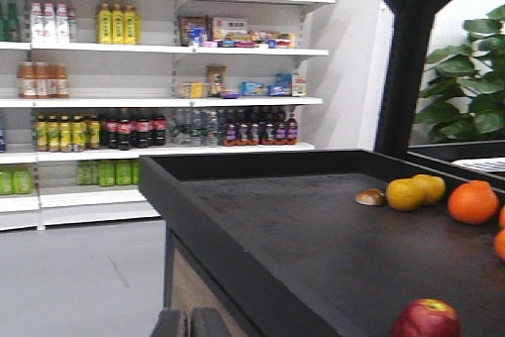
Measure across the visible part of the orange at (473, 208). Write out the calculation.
Real size ~ 9.6 cm
Edge pixels: (473, 180), (473, 224)
Apparent size = 224 - 180 = 44 px
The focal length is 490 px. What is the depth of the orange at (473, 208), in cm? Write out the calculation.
Depth = focal length * real size / apparent size = 490 * 9.6 / 44 = 106.9 cm
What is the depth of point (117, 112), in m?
3.013
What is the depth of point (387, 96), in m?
1.433
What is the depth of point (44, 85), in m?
2.749
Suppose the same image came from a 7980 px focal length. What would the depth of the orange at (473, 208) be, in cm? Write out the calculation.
Depth = focal length * real size / apparent size = 7980 * 9.6 / 44 = 1741.1 cm
